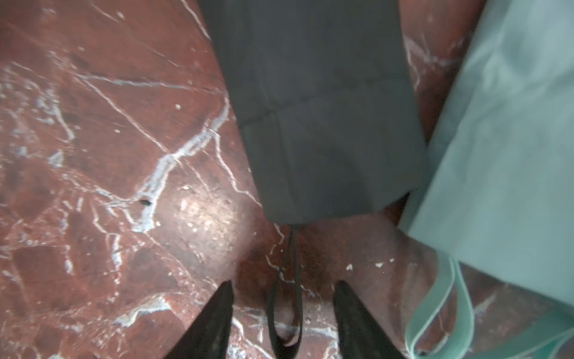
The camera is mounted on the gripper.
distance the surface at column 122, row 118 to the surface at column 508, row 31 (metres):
0.16
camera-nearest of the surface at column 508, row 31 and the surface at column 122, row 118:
surface at column 508, row 31
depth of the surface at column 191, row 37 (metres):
0.09
